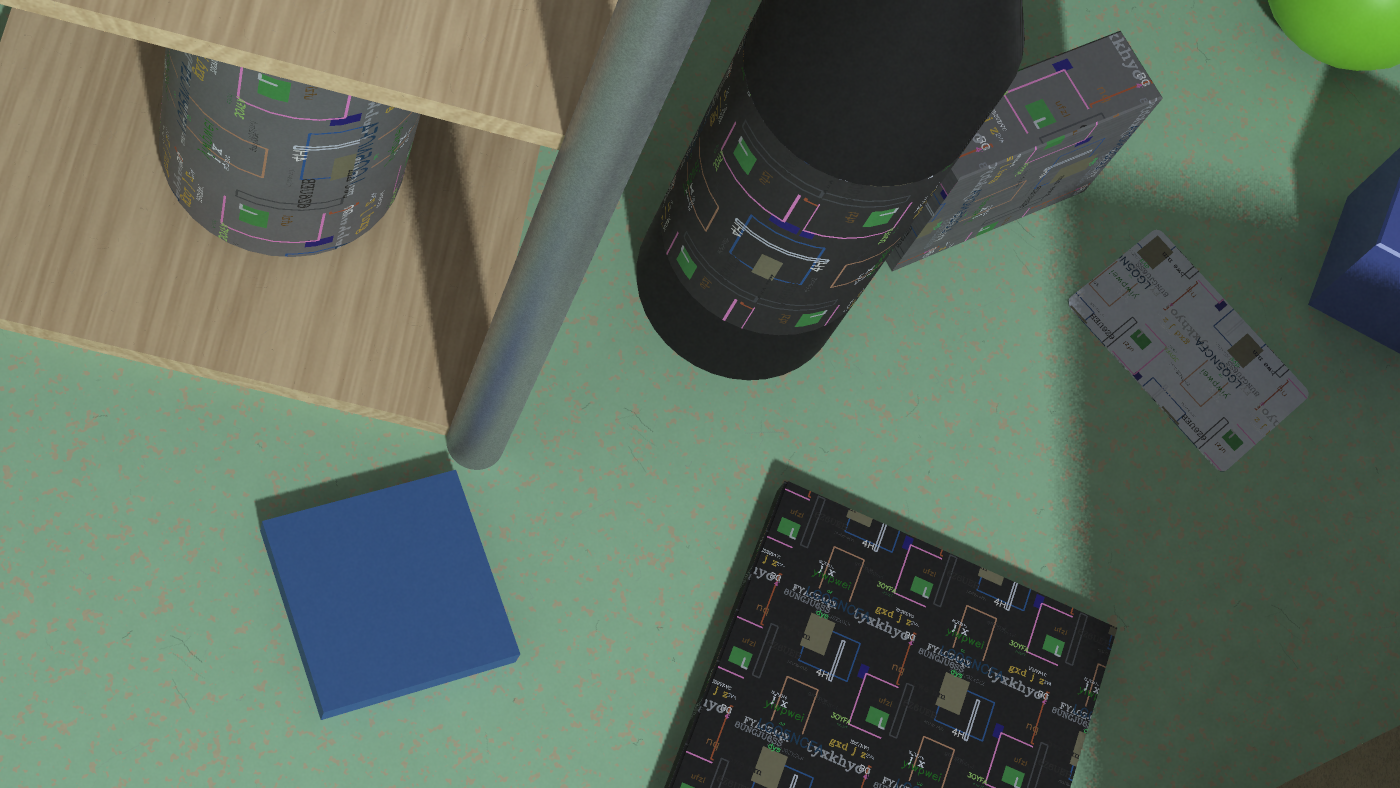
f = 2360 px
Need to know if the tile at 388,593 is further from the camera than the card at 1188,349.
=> no
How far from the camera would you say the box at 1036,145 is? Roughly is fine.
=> 816 mm
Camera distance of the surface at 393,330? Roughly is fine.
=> 804 mm
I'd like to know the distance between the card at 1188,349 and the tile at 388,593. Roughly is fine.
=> 320 mm
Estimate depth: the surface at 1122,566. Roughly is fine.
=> 846 mm
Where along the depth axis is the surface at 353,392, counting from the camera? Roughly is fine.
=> 791 mm
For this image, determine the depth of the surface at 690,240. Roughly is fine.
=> 781 mm
